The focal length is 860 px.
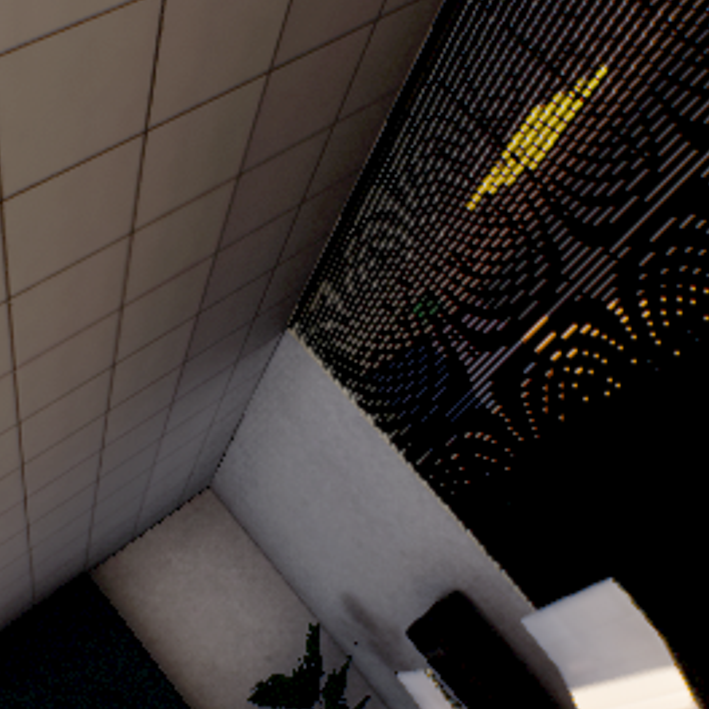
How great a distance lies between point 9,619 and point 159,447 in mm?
2196

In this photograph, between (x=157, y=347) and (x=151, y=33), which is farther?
(x=157, y=347)

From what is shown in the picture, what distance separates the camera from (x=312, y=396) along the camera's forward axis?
556 cm

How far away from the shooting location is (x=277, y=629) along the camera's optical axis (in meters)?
7.33

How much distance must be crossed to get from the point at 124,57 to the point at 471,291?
2220mm

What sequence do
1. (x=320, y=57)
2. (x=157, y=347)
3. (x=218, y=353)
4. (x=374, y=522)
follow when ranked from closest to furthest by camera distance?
(x=320, y=57) < (x=157, y=347) < (x=218, y=353) < (x=374, y=522)

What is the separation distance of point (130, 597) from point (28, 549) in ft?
6.92

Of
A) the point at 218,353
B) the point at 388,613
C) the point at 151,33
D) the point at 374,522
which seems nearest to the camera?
the point at 151,33

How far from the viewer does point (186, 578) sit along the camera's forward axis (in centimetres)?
728

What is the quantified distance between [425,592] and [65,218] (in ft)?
13.2

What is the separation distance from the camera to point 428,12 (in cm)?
335

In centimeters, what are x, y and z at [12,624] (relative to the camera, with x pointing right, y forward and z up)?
(-276, 644, -218)

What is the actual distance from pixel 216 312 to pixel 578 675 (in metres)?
2.40

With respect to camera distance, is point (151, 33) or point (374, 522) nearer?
point (151, 33)

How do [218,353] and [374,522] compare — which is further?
[374,522]

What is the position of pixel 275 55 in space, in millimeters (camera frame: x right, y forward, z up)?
(-270, 2778, 928)

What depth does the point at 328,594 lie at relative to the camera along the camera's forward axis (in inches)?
276

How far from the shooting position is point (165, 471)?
6072 millimetres

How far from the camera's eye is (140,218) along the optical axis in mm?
2943

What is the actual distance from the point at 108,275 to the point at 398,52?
140 cm

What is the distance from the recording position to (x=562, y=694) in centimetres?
521

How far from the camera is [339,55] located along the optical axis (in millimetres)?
3098

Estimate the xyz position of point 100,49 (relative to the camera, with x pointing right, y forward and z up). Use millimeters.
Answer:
(-643, 2138, 750)
